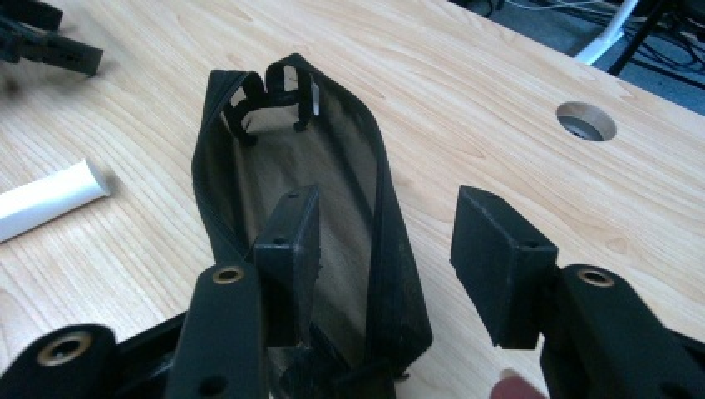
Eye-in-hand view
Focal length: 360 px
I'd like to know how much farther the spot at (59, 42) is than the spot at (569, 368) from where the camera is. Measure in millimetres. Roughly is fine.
207 mm.
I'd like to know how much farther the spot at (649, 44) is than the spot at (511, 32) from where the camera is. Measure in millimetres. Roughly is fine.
1133 mm.
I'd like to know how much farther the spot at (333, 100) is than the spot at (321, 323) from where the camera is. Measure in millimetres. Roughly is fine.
31 mm.
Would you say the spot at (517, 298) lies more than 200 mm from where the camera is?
Nope.
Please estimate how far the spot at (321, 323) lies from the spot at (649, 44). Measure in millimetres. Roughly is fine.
1973 mm.
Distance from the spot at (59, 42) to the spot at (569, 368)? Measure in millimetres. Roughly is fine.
365 mm.
